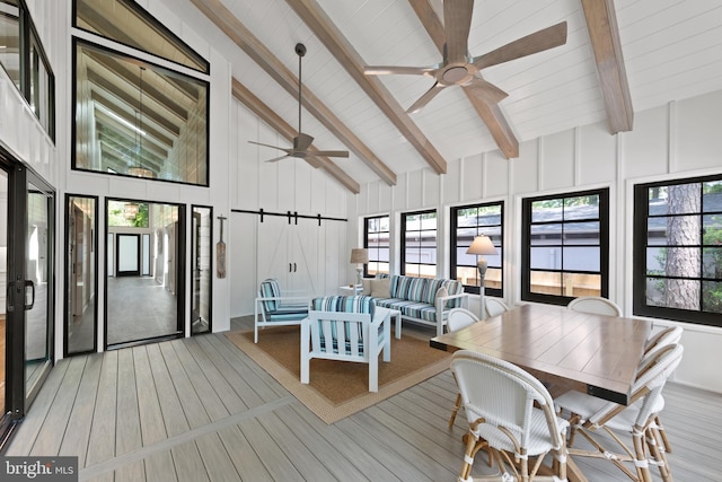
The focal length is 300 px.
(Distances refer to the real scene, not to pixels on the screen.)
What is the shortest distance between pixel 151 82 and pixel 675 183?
721cm

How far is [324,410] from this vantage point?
2.59 meters

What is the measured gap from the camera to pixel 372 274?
7410 millimetres

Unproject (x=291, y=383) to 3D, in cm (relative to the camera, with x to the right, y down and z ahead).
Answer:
(-73, 149, 310)

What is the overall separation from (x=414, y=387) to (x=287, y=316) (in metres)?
2.15

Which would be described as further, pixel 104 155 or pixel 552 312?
pixel 104 155

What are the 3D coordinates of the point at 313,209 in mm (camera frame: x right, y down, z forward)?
(-1168, -770, 7211)

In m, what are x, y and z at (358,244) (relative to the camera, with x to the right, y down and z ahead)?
(-0.07, 0.09, 7.52)

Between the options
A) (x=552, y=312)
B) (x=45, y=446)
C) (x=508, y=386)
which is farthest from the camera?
(x=552, y=312)

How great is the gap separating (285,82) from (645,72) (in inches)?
183

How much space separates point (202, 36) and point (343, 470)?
6112mm

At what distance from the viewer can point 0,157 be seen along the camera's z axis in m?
2.06

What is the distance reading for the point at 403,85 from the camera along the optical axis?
4.29 m

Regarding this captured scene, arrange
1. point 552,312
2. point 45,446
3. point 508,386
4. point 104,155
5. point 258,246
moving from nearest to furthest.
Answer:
point 508,386 → point 45,446 → point 552,312 → point 104,155 → point 258,246

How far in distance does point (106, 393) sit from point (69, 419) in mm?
437

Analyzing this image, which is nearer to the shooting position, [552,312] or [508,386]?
[508,386]

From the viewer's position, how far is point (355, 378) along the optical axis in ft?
10.6

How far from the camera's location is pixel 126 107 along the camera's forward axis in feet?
15.0

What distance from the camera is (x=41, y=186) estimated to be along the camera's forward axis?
2832 millimetres

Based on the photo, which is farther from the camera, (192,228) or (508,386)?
(192,228)

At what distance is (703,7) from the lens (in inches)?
100

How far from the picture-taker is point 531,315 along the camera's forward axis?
296 centimetres

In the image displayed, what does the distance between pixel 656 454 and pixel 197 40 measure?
6.96 m
